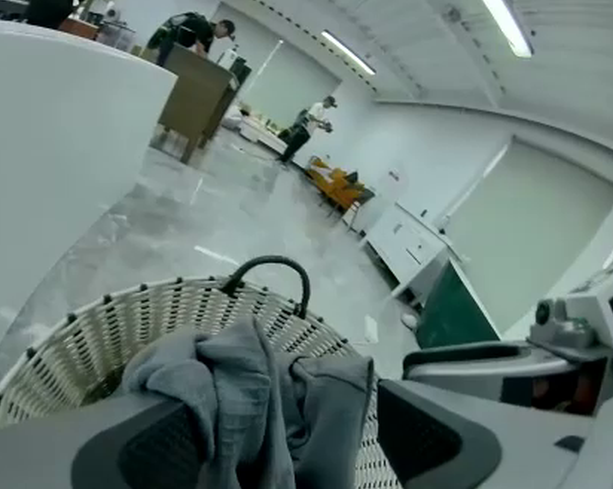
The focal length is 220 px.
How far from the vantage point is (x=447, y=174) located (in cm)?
286.2

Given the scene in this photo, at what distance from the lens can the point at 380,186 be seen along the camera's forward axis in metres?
3.474

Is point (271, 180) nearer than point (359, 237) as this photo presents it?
Yes

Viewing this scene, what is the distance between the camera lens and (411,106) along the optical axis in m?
3.967

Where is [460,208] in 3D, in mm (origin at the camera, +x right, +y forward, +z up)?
(1989, 2633, 499)

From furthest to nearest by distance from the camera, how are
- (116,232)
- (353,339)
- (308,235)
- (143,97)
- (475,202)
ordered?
1. (475,202)
2. (308,235)
3. (353,339)
4. (116,232)
5. (143,97)

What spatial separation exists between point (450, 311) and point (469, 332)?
0.223 meters

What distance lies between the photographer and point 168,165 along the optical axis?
4.465 feet

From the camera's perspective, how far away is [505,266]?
1.950m

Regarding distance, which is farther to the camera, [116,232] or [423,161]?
[423,161]

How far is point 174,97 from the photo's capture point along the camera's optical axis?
4.238 ft

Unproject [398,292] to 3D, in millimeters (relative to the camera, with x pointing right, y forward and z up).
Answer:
(953, 2217, -481)

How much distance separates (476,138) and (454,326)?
8.896 feet

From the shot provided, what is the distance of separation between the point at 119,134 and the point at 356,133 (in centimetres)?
548.8

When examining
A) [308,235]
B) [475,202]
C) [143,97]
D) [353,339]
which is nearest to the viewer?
[143,97]

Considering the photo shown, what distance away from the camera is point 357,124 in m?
5.194

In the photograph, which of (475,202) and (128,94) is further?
(475,202)

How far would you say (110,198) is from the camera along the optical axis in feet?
2.300

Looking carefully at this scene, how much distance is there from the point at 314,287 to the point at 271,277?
1.030ft

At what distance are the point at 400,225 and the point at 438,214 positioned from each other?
26.77 inches

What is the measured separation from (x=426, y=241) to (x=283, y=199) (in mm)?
1549

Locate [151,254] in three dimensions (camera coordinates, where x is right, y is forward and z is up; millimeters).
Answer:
(-550, 700, -26)

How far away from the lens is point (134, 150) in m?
0.751
